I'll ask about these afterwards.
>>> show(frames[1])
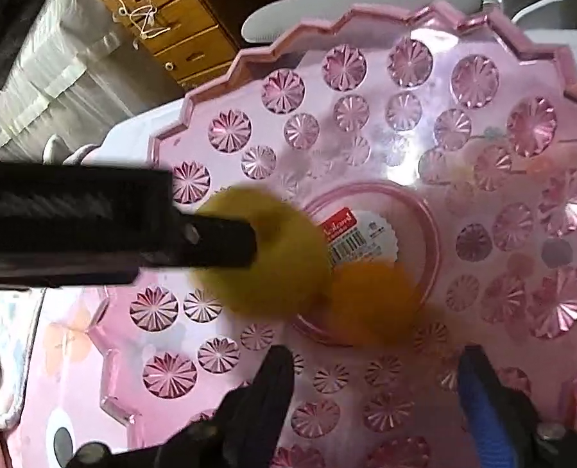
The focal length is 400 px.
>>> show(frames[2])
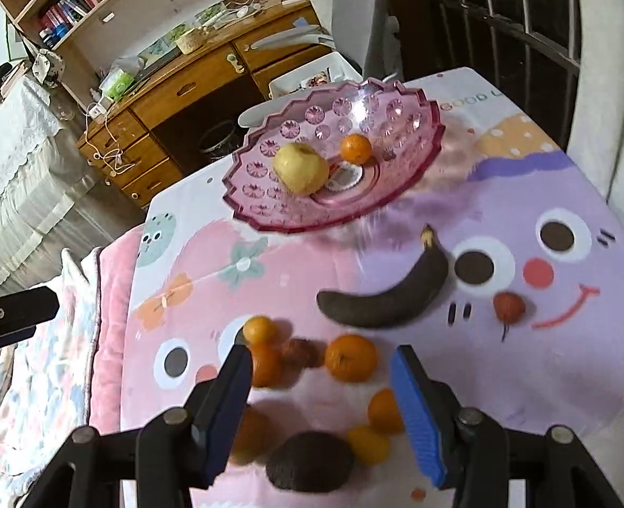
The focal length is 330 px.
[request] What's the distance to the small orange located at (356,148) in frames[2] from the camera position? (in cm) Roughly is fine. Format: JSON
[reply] {"estimate_cm": 39}
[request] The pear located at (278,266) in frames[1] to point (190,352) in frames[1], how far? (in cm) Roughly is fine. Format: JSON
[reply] {"estimate_cm": 8}
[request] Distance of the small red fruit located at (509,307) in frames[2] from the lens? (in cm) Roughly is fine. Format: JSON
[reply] {"estimate_cm": 23}
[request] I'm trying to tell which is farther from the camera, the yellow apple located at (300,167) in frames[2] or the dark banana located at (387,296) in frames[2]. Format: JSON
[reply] {"estimate": "yellow apple"}
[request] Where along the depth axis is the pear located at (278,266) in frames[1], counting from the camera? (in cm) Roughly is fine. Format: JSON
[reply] {"estimate_cm": 17}
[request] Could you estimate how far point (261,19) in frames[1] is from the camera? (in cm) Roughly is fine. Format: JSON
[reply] {"estimate_cm": 36}
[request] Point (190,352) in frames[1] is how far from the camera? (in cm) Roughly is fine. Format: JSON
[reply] {"estimate_cm": 20}
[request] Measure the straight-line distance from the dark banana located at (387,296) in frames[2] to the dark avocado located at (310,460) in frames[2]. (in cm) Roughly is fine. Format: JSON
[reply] {"estimate_cm": 15}
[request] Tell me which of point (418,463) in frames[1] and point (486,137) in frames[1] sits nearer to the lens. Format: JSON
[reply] {"estimate": "point (418,463) in frames[1]"}
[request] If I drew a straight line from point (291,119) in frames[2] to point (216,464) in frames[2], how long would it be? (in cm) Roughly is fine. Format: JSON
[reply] {"estimate_cm": 47}
